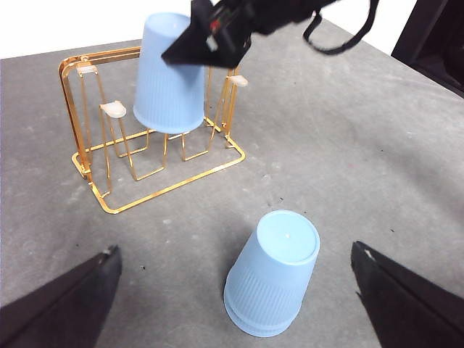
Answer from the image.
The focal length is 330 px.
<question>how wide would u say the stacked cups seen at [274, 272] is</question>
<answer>Roughly 7.4 centimeters.</answer>
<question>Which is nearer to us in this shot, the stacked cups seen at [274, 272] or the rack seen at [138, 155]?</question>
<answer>The stacked cups.</answer>
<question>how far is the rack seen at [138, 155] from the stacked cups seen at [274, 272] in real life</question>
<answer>Roughly 30.7 centimeters.</answer>
